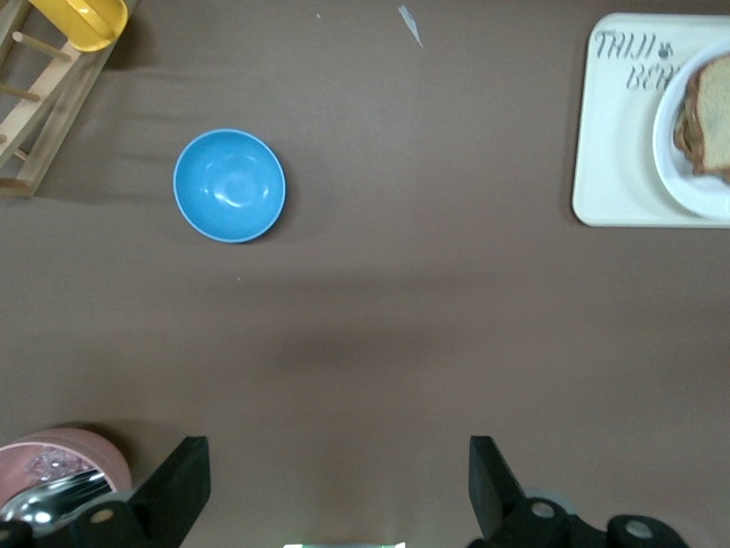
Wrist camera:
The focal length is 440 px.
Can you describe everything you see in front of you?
I'm looking down at a brownish-grey surface with a blue bowl on it and my two black gripper fingers at the bottom edge. A yellow mug sits on a wooden rack at the top left, and a pink container holding something shiny and metallic is at the bottom left. At the top right, a white tray with lettering holds a white plate with bread on it.
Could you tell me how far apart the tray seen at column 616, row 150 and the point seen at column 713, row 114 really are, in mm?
106 millimeters.
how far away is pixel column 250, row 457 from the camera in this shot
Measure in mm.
664 millimeters.
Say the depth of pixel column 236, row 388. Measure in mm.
641 millimeters.
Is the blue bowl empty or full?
It's empty.
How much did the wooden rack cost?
I can't tell from the photo.
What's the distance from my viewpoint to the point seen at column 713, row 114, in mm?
534 millimeters.
